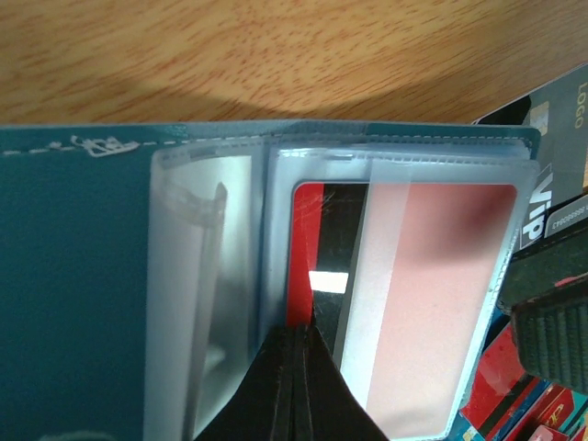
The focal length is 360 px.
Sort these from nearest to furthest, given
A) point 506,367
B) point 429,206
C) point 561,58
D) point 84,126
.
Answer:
point 84,126 → point 429,206 → point 561,58 → point 506,367

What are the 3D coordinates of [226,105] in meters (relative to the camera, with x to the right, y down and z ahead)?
(-0.013, -0.023, 0.072)

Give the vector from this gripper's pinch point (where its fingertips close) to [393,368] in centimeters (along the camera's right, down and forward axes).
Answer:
(2.8, 0.9, 0.5)

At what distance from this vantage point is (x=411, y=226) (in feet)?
0.278

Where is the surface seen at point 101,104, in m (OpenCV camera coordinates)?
(-0.034, -0.020, 0.063)

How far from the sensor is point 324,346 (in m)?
0.080

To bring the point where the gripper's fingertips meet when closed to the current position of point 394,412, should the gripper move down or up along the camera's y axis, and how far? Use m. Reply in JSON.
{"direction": "down", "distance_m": 0.025}

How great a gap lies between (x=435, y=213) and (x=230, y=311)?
54mm

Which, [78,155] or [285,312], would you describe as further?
[285,312]

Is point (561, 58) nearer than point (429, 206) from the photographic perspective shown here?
No

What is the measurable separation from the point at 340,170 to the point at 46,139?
55 mm

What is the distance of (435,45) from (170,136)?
0.222 feet

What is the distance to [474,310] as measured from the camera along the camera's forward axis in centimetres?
9.8

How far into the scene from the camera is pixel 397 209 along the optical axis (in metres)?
0.082

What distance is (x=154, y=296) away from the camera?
0.256ft

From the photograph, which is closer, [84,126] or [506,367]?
[84,126]

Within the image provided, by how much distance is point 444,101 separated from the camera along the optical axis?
96 mm

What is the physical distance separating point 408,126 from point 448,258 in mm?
35

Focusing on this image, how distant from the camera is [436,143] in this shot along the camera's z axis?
0.086 metres

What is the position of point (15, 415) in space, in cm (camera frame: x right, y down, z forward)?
(-5.7, 4.1, 7.4)

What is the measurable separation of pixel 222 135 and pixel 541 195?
11.7 centimetres

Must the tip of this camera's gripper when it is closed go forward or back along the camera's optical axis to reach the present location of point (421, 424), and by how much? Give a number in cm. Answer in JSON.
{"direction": "forward", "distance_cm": 1.7}

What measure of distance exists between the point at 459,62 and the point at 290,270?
7.0 centimetres

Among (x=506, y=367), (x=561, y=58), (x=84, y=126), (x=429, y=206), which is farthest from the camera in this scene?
(x=506, y=367)

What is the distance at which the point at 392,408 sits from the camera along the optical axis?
107mm

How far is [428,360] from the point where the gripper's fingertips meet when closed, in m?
0.040

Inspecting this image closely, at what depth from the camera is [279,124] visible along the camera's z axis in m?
0.076
